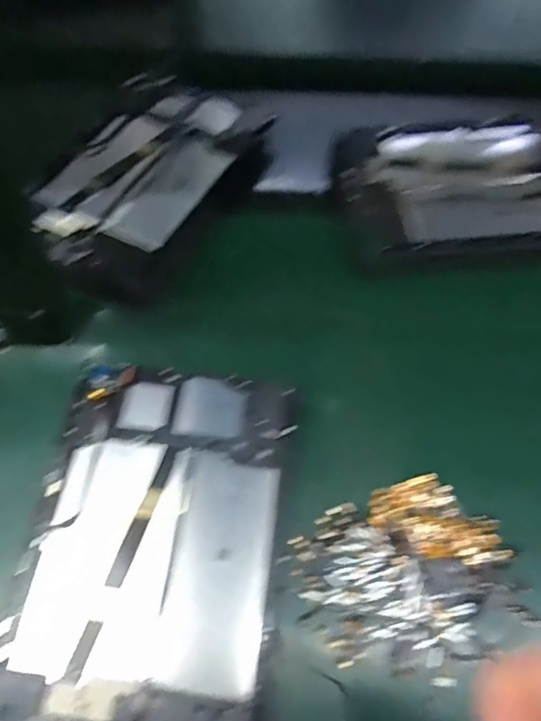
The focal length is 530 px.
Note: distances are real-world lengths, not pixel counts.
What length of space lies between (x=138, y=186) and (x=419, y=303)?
0.267 m

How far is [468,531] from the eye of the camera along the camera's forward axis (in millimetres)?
333

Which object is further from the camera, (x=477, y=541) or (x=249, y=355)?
(x=249, y=355)

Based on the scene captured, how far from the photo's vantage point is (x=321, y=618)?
307 millimetres

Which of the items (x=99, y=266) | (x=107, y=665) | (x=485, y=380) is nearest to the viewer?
(x=107, y=665)

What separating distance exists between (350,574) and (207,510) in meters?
0.096

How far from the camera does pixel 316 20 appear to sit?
3.736 feet

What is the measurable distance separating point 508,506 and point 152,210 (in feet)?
1.287

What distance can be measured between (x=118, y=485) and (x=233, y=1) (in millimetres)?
1091

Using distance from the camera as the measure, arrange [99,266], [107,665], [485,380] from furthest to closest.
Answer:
[485,380] → [99,266] → [107,665]

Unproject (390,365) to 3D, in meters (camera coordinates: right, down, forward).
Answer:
(0.109, 0.006, 0.489)

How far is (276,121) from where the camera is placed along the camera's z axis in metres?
0.529

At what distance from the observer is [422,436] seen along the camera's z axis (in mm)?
485

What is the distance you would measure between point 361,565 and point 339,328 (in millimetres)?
221

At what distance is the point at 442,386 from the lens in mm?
484

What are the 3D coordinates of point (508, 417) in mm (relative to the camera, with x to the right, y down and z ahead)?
(205, 50, 464)

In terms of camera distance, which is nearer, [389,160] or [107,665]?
[107,665]

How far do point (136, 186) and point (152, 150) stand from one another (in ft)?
0.146

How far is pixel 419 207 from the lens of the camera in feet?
1.521

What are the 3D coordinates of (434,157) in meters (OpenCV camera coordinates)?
(0.146, -0.180, 0.495)

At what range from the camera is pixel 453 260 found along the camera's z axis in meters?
0.464

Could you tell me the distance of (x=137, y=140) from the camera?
506mm
